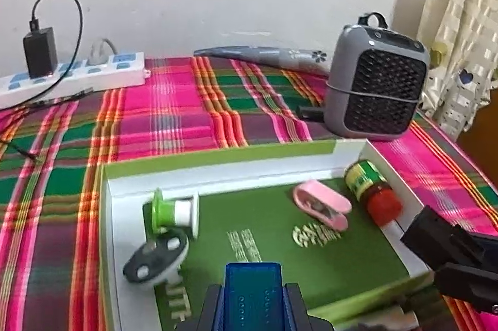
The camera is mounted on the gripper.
### Need the closer of the power strip at (x=66, y=81) and the pink stapler at (x=321, y=204) to the camera. Use a full sentence.
Comparing the power strip at (x=66, y=81) and the pink stapler at (x=321, y=204), the smaller distance from the camera belongs to the pink stapler.

### How far back from the lens is the translucent blue rectangular case at (x=254, y=325)? Use centimetres. Roughly is fine. Use a full sentence.
The translucent blue rectangular case at (x=254, y=325) has a depth from the camera of 11cm.

### In three-dimensional space, how far apart are the grey heater at (x=375, y=84) and the pink stapler at (x=321, y=204)? Use centimetres. Roughly is fine. Use a full sentence.
The distance separating the grey heater at (x=375, y=84) and the pink stapler at (x=321, y=204) is roughly 16cm.

### Compared to 6cm, is the pink stapler at (x=321, y=204) wider? Yes or no?
no

### Estimate depth: the red-capped jar at (x=372, y=189). Use centimetres. Roughly is fine. Use a full sentence.
The red-capped jar at (x=372, y=189) lies at roughly 25cm from the camera.

